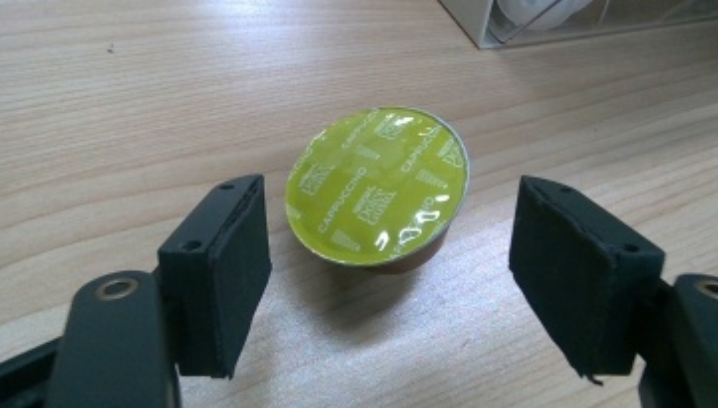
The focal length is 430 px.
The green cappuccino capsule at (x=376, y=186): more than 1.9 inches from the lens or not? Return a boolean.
True
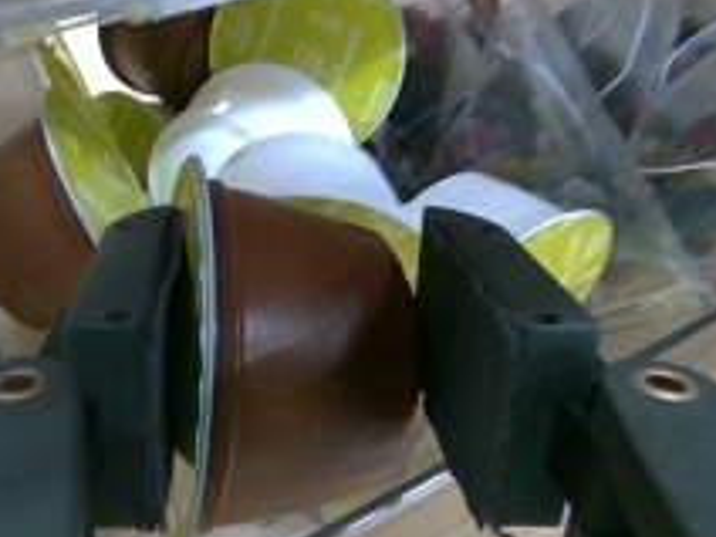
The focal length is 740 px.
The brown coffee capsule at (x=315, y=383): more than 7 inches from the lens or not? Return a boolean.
False
